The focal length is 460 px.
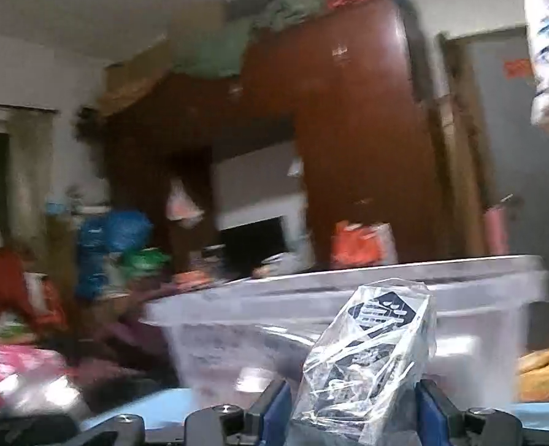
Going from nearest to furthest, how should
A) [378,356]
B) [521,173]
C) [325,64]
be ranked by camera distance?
[378,356] < [521,173] < [325,64]

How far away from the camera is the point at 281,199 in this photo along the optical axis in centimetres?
334.8

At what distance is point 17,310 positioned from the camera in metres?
2.93

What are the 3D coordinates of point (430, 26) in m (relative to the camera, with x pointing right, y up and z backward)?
(1.008, 1.388, -2.813)

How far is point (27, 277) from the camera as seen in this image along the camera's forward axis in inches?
127.00

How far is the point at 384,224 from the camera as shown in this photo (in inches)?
97.09

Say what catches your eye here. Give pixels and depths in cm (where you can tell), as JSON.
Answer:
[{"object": "bagged box", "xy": [367, 362], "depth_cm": 13.1}, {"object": "clear bin", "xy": [487, 295]}]

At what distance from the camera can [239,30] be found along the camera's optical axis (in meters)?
3.01

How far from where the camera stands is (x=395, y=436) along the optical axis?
0.377 ft

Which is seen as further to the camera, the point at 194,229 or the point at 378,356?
the point at 194,229

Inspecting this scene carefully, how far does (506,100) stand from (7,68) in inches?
158.74

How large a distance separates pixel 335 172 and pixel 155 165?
1.54 m

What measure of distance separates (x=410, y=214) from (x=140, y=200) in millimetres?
2183

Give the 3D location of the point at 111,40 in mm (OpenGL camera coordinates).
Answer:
(-1598, 1751, -3944)

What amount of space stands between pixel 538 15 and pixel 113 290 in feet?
10.14

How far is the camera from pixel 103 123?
3871mm

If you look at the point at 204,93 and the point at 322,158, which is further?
the point at 204,93

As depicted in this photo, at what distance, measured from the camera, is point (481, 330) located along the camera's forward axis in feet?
0.71
